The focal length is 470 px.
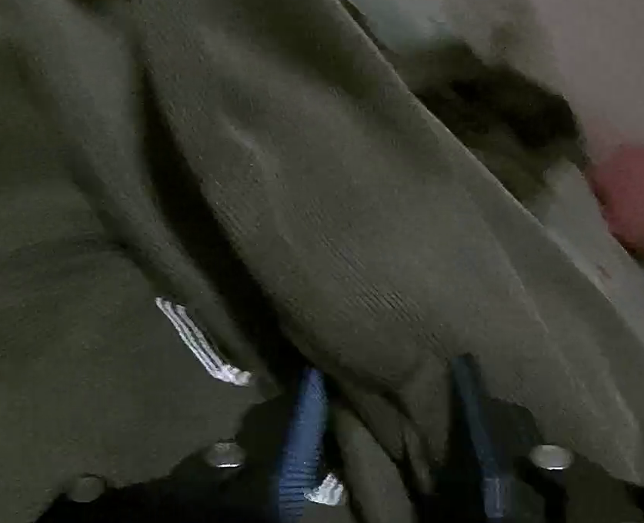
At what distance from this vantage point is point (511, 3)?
77.8 cm

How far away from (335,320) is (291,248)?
0.066ft

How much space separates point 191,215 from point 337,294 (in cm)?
4.9

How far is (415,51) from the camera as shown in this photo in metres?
0.431

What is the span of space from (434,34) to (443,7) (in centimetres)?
4.5

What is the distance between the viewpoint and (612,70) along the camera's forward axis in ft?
3.006

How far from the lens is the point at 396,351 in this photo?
0.368 ft

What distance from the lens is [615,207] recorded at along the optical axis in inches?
28.16

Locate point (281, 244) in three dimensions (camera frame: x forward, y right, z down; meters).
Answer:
(0.114, -0.010, -0.004)

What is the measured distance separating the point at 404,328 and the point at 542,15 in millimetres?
1140

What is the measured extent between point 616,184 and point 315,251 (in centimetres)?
83.8

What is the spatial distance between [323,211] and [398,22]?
39.2 cm

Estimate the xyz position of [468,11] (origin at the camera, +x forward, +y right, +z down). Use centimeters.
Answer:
(49.6, 16.8, -30.1)

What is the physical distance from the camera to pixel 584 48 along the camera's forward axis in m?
0.927

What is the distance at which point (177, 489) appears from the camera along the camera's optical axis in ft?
0.232

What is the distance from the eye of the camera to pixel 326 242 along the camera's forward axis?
11.4 centimetres

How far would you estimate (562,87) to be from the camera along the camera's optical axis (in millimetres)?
989

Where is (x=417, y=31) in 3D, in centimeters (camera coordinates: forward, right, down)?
(43.4, 9.0, -23.2)
